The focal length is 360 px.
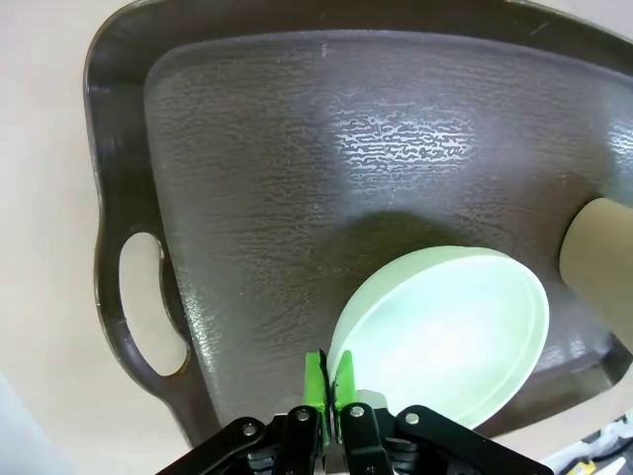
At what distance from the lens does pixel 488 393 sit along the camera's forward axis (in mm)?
178

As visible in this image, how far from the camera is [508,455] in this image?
7.6 cm

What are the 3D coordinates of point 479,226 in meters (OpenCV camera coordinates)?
(0.098, -0.011, 0.194)

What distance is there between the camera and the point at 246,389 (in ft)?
0.69

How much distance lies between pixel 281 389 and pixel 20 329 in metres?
0.17

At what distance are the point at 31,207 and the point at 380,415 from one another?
184 mm

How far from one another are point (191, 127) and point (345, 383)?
0.12 metres

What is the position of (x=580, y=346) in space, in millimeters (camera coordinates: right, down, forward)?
(261, 99, 269)

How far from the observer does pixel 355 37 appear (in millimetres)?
144

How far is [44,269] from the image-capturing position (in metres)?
0.16

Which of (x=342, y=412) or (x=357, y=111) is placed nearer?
(x=342, y=412)

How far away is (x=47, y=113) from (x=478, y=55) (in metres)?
0.22

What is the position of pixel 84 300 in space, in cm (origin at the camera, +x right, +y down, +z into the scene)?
(-12.5, 3.1, 16.9)

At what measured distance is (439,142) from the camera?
0.559ft

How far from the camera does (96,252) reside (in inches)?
6.28

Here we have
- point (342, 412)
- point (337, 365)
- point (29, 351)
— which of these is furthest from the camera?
point (29, 351)

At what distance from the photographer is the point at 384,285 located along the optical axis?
0.16 m

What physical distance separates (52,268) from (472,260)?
21.2cm

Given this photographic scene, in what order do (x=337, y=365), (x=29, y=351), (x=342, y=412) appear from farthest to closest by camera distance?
1. (x=29, y=351)
2. (x=337, y=365)
3. (x=342, y=412)

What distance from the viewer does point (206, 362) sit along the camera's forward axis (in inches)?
7.78

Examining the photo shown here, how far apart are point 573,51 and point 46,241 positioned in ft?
1.09

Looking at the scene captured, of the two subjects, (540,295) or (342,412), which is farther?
(540,295)
